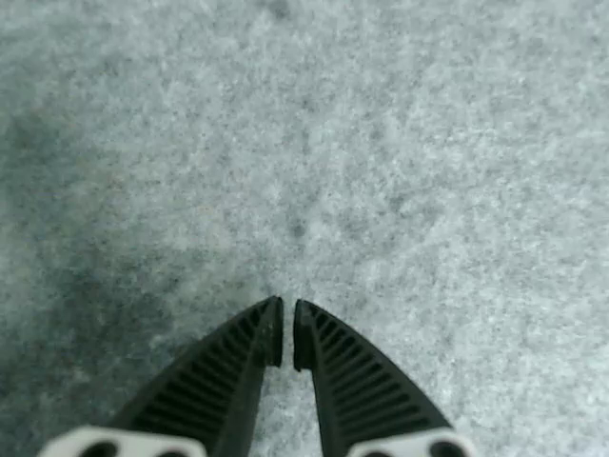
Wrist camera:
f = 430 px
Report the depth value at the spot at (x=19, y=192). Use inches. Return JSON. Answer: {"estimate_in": 5.4}
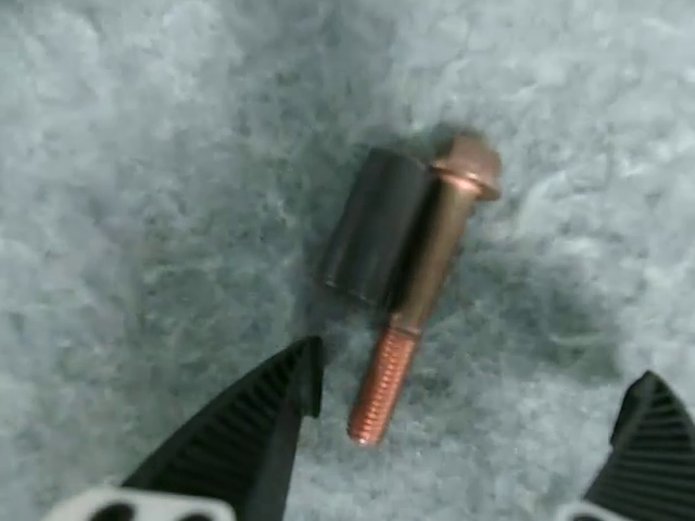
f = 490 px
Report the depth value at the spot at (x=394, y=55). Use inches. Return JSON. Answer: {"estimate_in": 5.0}
